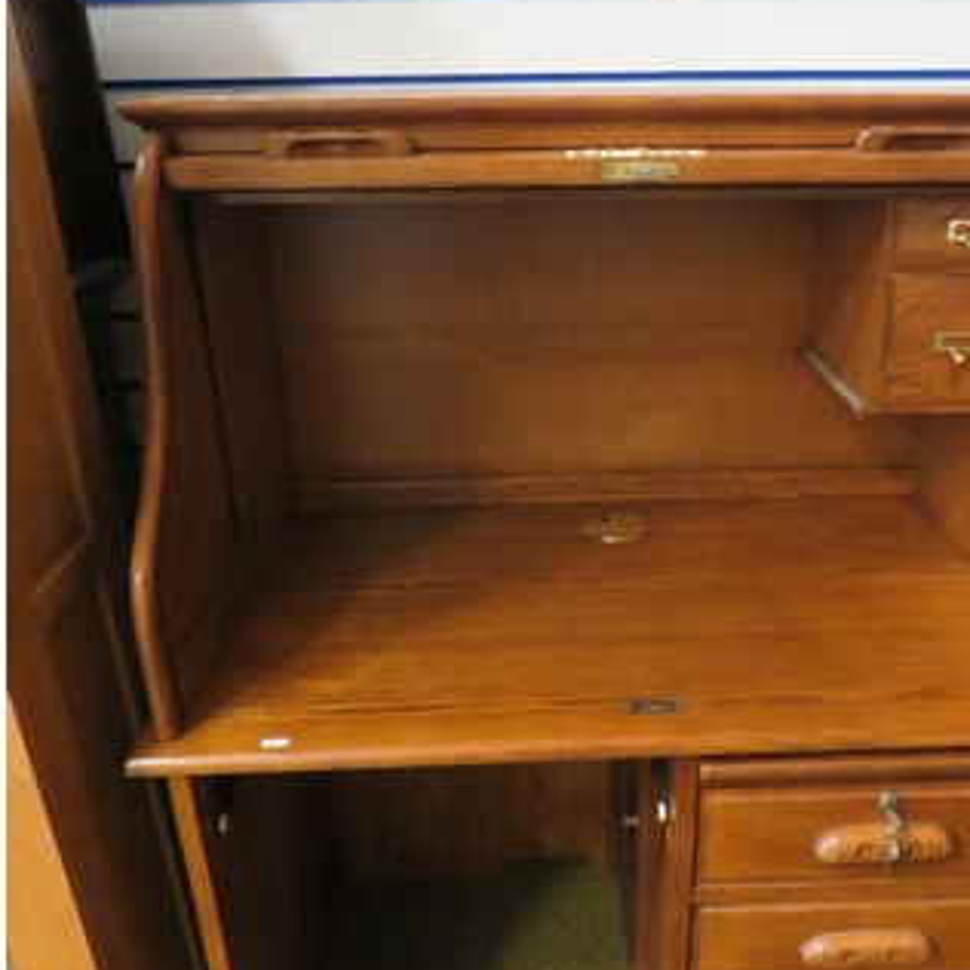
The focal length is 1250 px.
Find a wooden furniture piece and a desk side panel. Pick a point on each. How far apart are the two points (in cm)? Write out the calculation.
Wooden furniture piece: pixel (81, 818), depth ≈ 115.9 cm
Desk side panel: pixel (176, 468), depth ≈ 118.5 cm
Difference across the image ≈ 33.7 cm
Depth difference = 118.5 - 115.9 = 2.6 cm
Straight-line distance = √(difference across the image² + depth difference²) = √(33.7² + 2.6²) = 33.8 cm
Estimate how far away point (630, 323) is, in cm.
156.2
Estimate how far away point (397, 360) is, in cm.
156.1
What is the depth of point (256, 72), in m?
1.46
